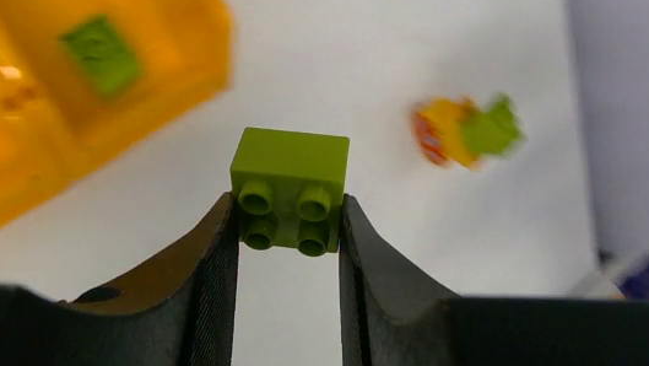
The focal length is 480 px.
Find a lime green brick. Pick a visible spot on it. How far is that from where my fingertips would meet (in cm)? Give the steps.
Where the fingertips would meet: at (292, 201), depth ~ 14.9 cm
Lime green brick: at (286, 172), depth ~ 12.8 cm
Ahead = object depth - fingertip depth = 12.8 - 14.9 = -2.1 cm
Right of the fingertips ~ -0.1 cm
Down from the fingertips ~ -1.0 cm
Total distance = sqrt(ahead**2 + right**2 + down**2) = sqrt((-2.1)**2 + (-0.1)**2 + (-1.0)**2) = 2.3 cm
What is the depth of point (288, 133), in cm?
14.0
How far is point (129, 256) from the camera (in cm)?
33.1
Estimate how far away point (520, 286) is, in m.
0.588
